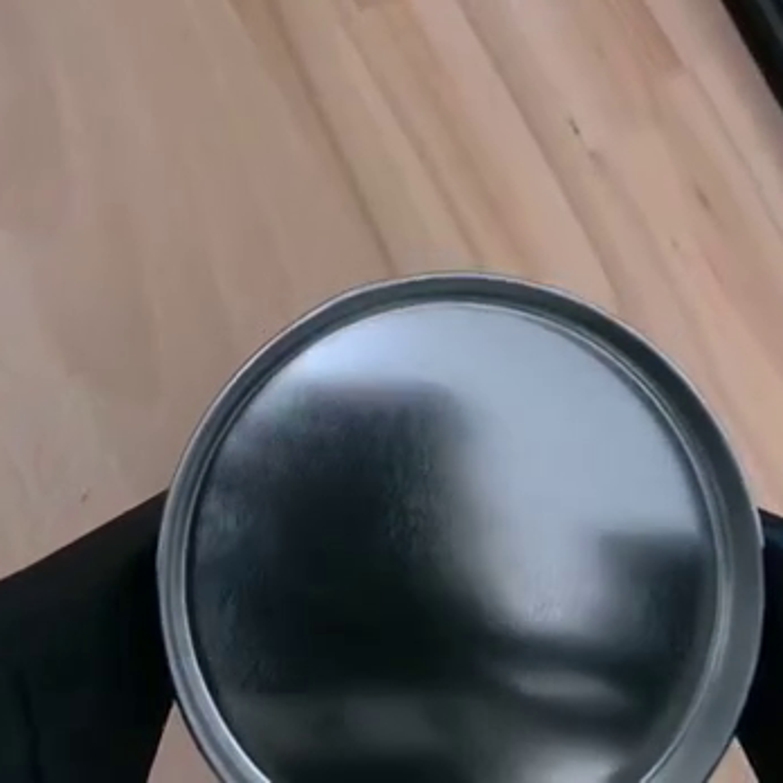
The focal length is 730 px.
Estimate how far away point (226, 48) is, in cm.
18.9
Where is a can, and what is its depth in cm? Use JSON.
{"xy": [462, 534], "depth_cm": 8.2}
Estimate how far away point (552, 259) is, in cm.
34.9
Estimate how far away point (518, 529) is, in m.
0.08
